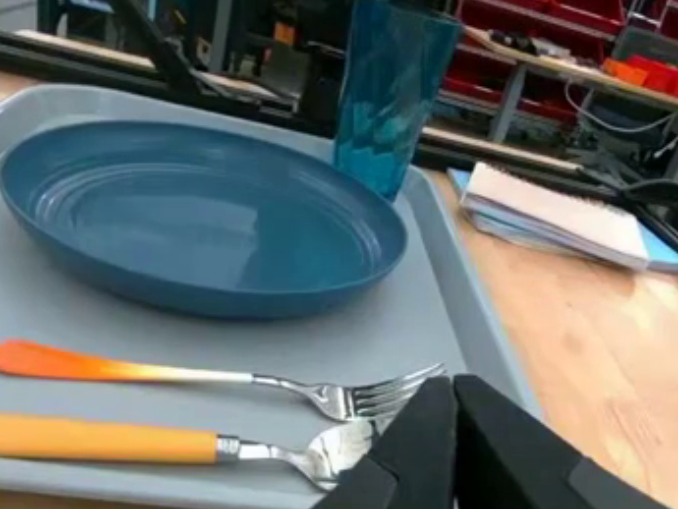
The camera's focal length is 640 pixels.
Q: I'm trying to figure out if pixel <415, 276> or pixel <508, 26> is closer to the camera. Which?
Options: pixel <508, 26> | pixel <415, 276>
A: pixel <415, 276>
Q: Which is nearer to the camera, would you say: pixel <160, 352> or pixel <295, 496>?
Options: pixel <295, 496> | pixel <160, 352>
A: pixel <295, 496>
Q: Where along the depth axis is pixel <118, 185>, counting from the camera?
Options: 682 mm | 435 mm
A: 435 mm
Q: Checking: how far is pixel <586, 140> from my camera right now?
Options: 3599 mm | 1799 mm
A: 3599 mm
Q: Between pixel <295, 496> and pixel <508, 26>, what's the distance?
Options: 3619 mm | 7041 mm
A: 3619 mm
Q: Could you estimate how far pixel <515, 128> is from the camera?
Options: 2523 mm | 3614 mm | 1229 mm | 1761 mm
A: 3614 mm
